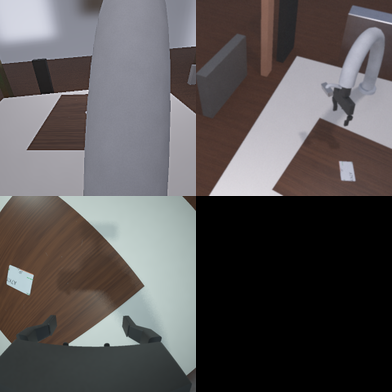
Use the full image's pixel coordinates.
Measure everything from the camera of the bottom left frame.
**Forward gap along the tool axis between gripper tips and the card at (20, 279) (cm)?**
around 11.0 cm

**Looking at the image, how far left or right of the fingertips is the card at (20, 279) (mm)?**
left: 175 mm

